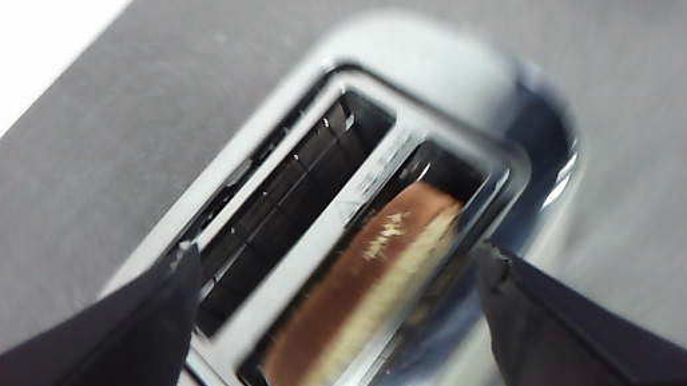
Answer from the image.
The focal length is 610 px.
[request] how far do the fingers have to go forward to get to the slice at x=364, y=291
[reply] about 86 millimeters
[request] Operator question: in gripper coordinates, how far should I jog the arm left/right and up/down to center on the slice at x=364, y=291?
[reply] right 9 millimeters; down 67 millimeters
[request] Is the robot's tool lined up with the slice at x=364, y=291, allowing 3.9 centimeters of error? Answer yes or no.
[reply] no
